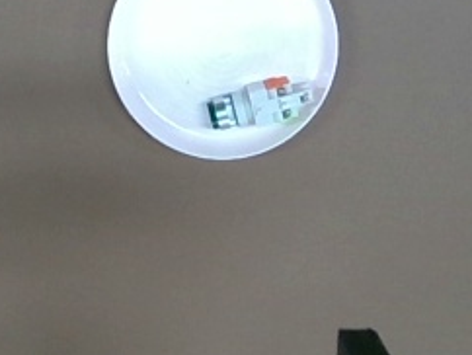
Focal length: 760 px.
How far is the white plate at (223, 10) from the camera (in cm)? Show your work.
Physical size ≈ 18.4 cm
Edge pixels: (108, 45), (336, 45)
Size in the image = 336 - 108 = 228 px
Distance = focal length * physical size / size in the image = 760 * 18.4 / 228 = 61.3 cm
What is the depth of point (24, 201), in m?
0.651
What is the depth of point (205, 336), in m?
0.660
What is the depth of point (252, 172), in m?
0.637
